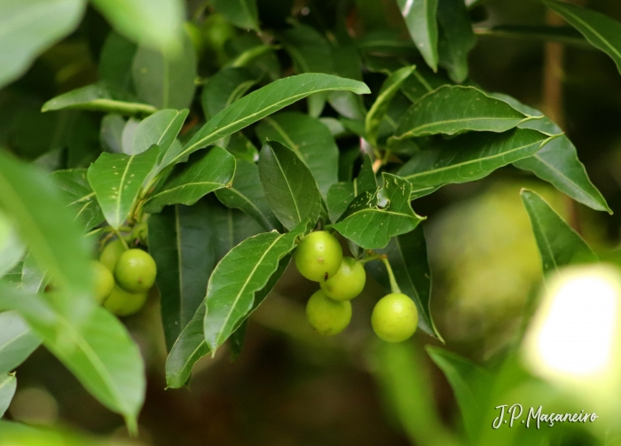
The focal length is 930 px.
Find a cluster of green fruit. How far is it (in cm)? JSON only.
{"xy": [345, 289], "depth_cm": 36.3}
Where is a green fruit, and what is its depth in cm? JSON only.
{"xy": [318, 256], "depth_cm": 34.9}
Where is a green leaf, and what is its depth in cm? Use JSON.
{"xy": [263, 106], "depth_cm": 35.0}
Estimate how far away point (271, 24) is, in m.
0.482
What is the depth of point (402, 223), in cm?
33.7
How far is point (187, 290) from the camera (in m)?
0.393
